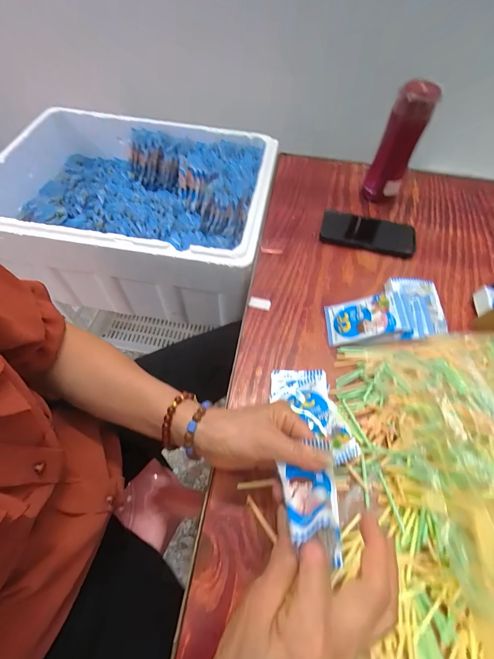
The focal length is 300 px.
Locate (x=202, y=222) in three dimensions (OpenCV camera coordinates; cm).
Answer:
(-10.3, -24.8, 70.9)

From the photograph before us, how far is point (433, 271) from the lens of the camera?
52.4 cm

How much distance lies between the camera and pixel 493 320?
1.284ft

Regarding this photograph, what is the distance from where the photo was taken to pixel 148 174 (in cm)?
76.9

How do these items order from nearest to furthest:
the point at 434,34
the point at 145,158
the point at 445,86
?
the point at 434,34 < the point at 445,86 < the point at 145,158

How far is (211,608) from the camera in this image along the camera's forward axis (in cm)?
28.8

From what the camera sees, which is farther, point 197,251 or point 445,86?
point 445,86

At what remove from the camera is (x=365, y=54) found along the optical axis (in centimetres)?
39.1

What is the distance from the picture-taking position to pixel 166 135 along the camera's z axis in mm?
750

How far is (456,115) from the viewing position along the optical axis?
2.138 feet

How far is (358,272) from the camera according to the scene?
520 mm

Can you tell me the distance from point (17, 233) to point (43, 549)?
0.486 m

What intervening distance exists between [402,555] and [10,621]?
0.369 meters

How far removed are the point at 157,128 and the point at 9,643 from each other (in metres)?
0.907

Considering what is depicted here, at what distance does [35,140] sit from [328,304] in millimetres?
811

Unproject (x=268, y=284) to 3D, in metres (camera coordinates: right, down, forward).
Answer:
(0.036, -0.075, 0.501)

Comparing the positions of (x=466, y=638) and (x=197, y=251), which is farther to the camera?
(x=197, y=251)

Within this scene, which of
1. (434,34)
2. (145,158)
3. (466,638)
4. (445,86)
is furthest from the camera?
(145,158)

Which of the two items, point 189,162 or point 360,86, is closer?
point 360,86

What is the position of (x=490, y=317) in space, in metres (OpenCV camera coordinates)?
(0.314, -0.015, 0.393)

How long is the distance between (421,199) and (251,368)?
536 millimetres

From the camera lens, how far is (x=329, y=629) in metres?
0.176

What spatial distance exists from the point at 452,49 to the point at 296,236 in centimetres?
38.6
